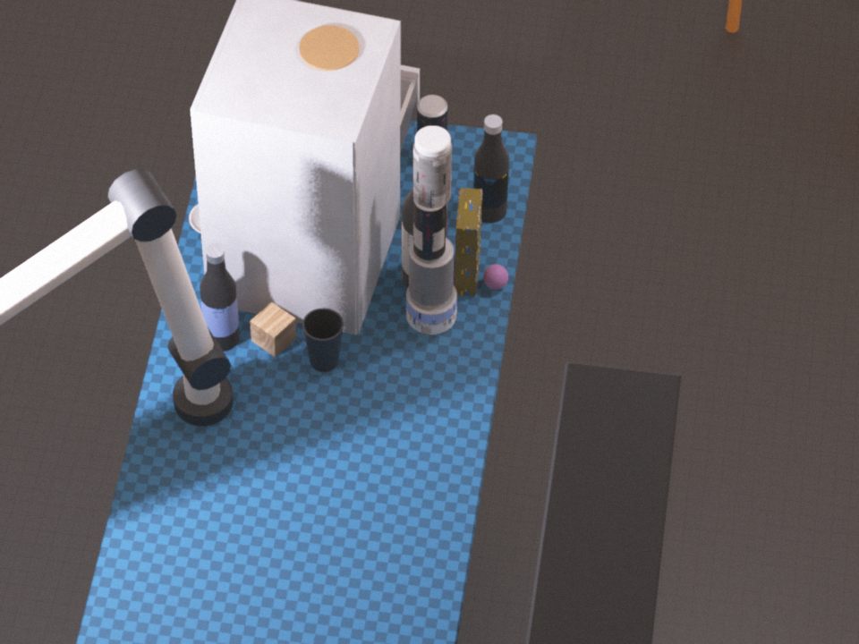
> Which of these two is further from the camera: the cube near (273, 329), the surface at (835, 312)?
the surface at (835, 312)
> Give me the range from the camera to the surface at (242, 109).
approximately 4.49m
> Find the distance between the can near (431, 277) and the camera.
approximately 4.72m
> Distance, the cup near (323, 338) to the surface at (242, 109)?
approximately 0.48m
